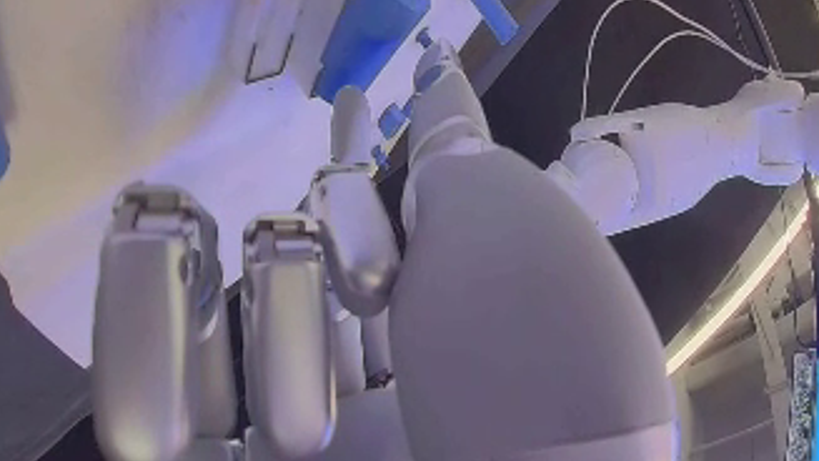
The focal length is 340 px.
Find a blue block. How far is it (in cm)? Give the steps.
Position in the image: (371, 23)
Edges: (341, 13), (399, 44)
Size in the image = sqrt((399 - 341)^2 + (44 - 13)^2) = 66 px
True size: about 2.5 cm
Distance = focal length * true size / size in the image = 340 * 2.5 / 66 = 12.9 cm
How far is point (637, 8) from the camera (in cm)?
59.0
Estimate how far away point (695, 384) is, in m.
2.133
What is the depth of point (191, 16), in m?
0.091
